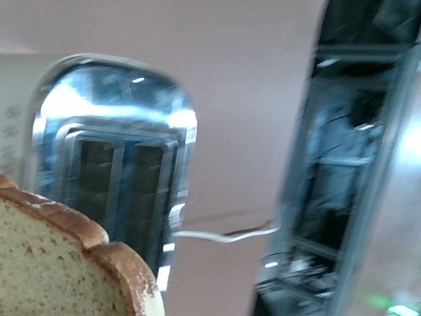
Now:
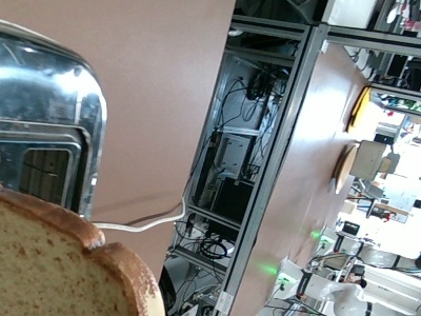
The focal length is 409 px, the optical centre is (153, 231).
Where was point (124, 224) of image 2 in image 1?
[216, 235]
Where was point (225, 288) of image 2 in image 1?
out of view
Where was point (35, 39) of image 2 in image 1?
[145, 68]
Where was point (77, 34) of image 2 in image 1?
[173, 73]
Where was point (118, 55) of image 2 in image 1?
[207, 88]
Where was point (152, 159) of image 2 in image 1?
[241, 177]
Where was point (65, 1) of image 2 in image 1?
[164, 49]
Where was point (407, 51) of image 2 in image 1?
out of view
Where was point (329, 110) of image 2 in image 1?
out of view
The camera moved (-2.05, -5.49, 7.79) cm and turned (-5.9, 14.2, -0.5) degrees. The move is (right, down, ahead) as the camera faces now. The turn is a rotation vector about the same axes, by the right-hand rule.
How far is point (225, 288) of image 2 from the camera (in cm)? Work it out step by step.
Same point in image 1: out of view, so can't triangulate
Estimated depth ≈ 147.3 cm
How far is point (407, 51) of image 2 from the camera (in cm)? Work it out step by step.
Same point in image 1: out of view, so can't triangulate
Estimated depth ≈ 117.2 cm
